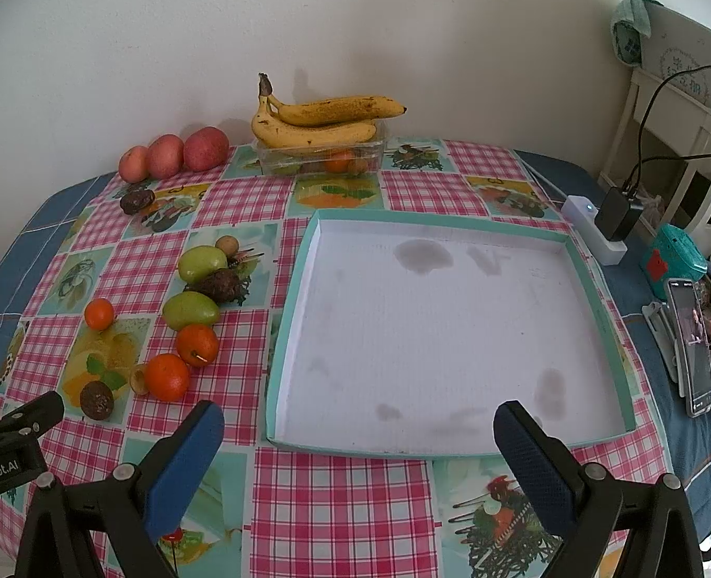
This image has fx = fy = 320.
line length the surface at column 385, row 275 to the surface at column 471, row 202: 0.174 meters
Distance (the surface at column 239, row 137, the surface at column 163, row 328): 0.407 meters
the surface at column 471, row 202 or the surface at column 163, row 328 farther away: the surface at column 471, row 202
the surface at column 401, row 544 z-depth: 0.158 meters
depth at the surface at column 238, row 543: 0.154 meters
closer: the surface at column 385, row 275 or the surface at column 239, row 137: the surface at column 385, row 275
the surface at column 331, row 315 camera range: 0.277 meters
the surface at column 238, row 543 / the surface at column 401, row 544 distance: 0.110 meters
